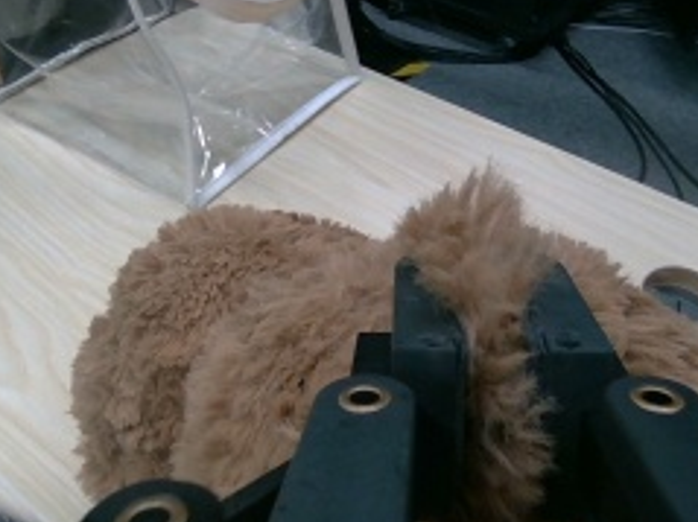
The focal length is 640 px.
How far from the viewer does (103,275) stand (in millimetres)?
408

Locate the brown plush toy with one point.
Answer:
(240, 345)

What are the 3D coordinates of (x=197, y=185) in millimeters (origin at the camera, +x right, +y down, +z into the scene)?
(-101, -52, 444)

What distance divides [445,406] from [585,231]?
359 millimetres

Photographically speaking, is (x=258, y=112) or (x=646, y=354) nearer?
(x=646, y=354)

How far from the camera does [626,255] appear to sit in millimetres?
388

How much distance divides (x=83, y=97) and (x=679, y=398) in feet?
1.850

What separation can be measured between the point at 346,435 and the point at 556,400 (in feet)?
0.095

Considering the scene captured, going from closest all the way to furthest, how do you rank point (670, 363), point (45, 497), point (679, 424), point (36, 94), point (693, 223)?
point (679, 424) < point (670, 363) < point (45, 497) < point (693, 223) < point (36, 94)

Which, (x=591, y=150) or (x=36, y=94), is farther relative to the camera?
(x=591, y=150)

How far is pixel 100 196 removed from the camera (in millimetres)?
460

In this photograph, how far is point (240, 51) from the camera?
56.0cm

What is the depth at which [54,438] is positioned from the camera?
1.087 ft

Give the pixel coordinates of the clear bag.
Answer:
[138, 39]

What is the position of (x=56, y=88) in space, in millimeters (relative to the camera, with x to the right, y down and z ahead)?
(-243, -145, 560)

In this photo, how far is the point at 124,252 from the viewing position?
0.420 meters

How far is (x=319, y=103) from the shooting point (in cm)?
52.2

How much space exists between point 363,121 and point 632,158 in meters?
1.170

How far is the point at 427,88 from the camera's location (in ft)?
5.628
